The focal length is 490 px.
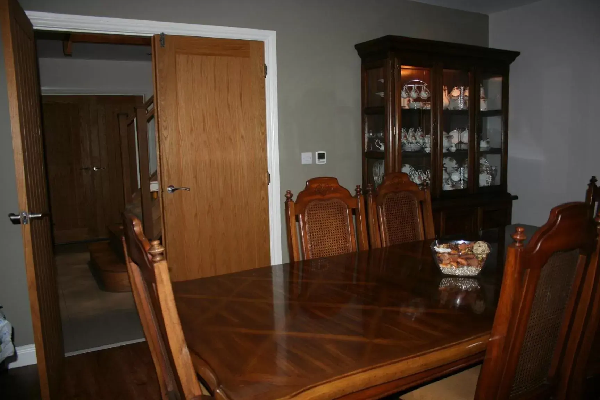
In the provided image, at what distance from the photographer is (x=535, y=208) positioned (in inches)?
172

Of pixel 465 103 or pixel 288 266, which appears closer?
pixel 288 266

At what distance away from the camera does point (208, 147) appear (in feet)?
11.1

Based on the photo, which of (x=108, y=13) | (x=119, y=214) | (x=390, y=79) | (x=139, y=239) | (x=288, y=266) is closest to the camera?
(x=139, y=239)

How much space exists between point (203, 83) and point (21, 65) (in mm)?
1226

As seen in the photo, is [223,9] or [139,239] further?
[223,9]

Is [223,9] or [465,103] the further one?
[465,103]

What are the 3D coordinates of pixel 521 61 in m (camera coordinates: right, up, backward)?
(1.99, 1.24, -4.37)

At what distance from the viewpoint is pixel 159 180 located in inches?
129

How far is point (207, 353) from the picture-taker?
1288mm

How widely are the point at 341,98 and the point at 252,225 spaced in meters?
1.23

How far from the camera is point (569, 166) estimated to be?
13.3ft

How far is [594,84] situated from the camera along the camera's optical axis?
3.84m

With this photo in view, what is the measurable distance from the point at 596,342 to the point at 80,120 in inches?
260

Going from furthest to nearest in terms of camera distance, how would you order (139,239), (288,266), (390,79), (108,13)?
1. (390,79)
2. (108,13)
3. (288,266)
4. (139,239)

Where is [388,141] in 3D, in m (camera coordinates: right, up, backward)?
(0.66, 0.44, -3.66)

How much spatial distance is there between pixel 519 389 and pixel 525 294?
32cm

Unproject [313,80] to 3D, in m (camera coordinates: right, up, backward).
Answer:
(0.10, 0.91, -3.71)

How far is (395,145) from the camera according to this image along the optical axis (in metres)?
3.66

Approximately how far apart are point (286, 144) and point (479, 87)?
1.78 m

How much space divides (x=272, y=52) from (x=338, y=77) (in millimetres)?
591

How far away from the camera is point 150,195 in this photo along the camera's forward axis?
15.5ft

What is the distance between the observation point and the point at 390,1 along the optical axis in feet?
13.1
